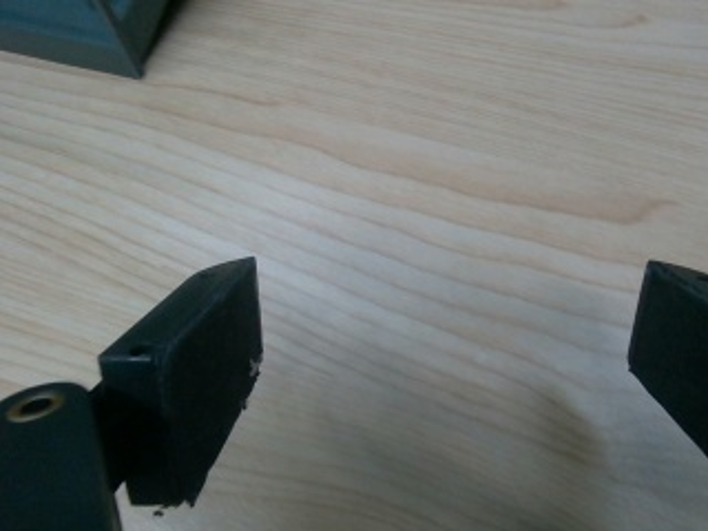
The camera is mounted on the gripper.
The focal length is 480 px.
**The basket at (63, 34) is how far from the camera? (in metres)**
0.190 m

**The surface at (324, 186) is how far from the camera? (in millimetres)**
156 mm

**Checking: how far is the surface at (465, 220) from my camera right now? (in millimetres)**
143 mm

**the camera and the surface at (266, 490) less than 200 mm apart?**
yes

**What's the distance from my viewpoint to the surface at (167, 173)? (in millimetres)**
166 mm

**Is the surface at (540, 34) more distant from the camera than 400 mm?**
no

